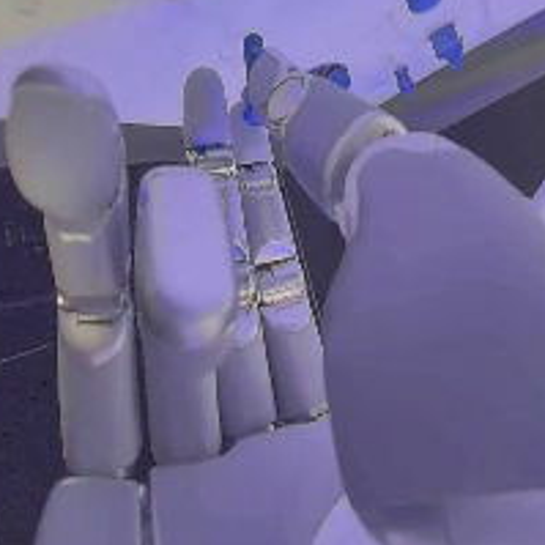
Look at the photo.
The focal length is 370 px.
In this photo, of point (135, 50) and point (521, 50), the one closer to the camera is point (135, 50).
Point (538, 116) has a depth from the camera of 58.7 cm.
Looking through the camera, point (184, 28) is about 17.0 cm away.
